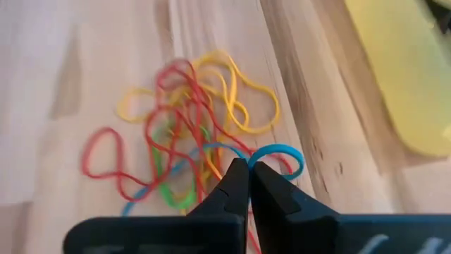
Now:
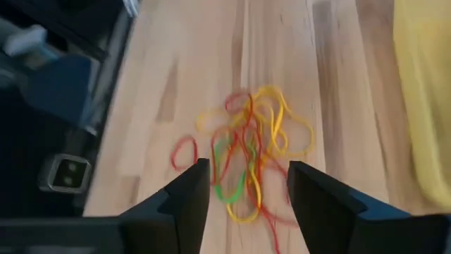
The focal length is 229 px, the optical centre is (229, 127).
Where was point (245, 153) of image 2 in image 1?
[195, 136]
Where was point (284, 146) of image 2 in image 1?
[244, 120]
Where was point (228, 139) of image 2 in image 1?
[168, 122]
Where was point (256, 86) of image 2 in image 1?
[195, 53]
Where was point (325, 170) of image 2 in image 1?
[299, 141]
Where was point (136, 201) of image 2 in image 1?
[26, 242]
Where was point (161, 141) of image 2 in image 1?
[63, 142]
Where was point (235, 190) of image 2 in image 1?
[189, 188]
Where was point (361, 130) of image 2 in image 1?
[330, 90]
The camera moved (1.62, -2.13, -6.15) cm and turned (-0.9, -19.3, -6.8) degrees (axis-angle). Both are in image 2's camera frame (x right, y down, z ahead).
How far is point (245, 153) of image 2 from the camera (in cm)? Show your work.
In image 1: (195, 136)
Lens distortion: small
Corrected for the turn = (195, 136) rotated by (0.9, 19.3, 6.8) degrees = (272, 133)
Shift in x = 272 − 245 = 27 px
Pixels from centre = 272 − 229 = 43 px
Depth = (focal length × move right − pixels from centre × move ahead) ÷ shift = (229 × 1.62 − 43 × (-6.15)) ÷ 27 = (370.98 − (-264.45)) ÷ 27 = 635.43 ÷ 27 = 23.5 cm
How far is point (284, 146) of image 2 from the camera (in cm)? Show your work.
In image 1: (244, 120)
Lens distortion: small
Corrected for the turn = (244, 120) rotated by (0.9, 19.3, 6.8) degrees = (327, 122)
Shift in x = 327 − 284 = 43 px
Pixels from centre = 327 − 229 = 98 px
Depth = (focal length × move right − pixels from centre × move ahead) ÷ shift = (229 × 1.62 − 98 × (-6.15)) ÷ 43 = (370.98 − (-602.7)) ÷ 43 = 973.68 ÷ 43 = 22.6 cm
